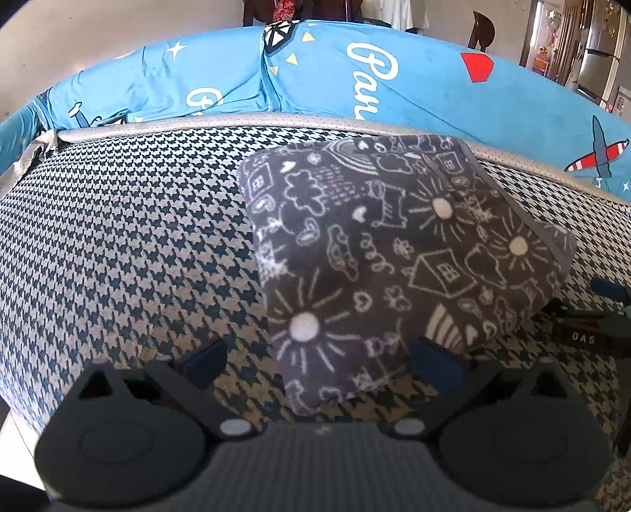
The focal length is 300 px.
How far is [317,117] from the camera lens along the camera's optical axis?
1.352 ft

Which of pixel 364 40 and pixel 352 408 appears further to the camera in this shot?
pixel 364 40

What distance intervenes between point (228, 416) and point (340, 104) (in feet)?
1.504

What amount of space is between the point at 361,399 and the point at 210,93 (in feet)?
1.674

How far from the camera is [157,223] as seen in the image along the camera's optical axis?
292 mm

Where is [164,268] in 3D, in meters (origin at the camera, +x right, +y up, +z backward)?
(-0.151, 0.003, -0.255)

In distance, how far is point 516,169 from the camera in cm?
37.8

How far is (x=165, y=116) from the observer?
439mm

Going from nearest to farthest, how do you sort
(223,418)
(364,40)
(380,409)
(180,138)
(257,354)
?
(223,418), (380,409), (257,354), (364,40), (180,138)

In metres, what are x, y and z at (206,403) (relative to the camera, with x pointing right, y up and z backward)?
(-0.030, -0.034, -0.066)

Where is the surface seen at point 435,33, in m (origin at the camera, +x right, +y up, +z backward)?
(1.398, 2.909, -2.497)

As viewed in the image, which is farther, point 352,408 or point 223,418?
point 352,408

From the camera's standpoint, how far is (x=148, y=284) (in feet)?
0.795

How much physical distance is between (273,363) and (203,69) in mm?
492

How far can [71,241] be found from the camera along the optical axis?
277mm

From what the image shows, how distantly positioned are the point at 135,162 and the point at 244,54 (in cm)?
25.0

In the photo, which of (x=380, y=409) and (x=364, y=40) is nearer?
(x=380, y=409)

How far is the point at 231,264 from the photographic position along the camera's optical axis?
257 millimetres

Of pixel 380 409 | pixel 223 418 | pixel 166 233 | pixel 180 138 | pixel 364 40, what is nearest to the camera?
pixel 223 418

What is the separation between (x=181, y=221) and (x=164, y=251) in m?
0.042

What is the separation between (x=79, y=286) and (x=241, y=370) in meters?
0.213

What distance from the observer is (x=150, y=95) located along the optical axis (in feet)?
1.382

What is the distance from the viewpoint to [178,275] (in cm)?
25.0
